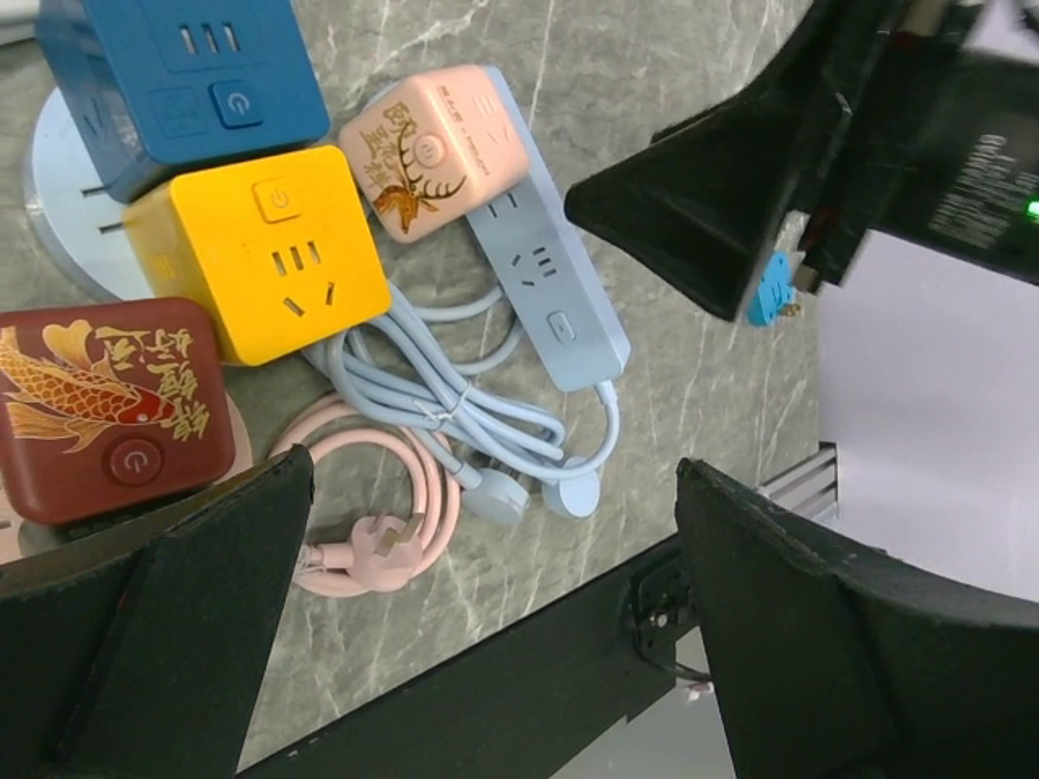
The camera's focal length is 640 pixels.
Query: After the wrist spins the camera half a turn around its viewing axis, where would the yellow cube near (293, 252) be relative to the small blue adapter near (773, 296): left or right?
Result: Right.
Query: To stop the small blue adapter near (773, 296) from being pushed sideways into the pink plug near (426, 150), which side of the small blue adapter near (773, 296) should a stopper go on, left or right, as the camera sees it?
Result: Left.
Query: Hauling the pink plug near (426, 150) over to the red-brown cube near (106, 406), which side of the pink plug near (426, 150) is the leading side, right or left?
Result: Left.
Query: The blue cube socket near (179, 73) would end up on which side, left or right, if the picture were turned through 180°?
Result: Right.
Query: Which way should the gripper drift, right or left, to bump into the yellow cube near (293, 252)?
Result: Left.
Query: Would `dist(the small blue adapter near (773, 296)) < dist(the blue cube socket near (179, 73))` evaluate to true, with dist measured from the camera?
Result: No.
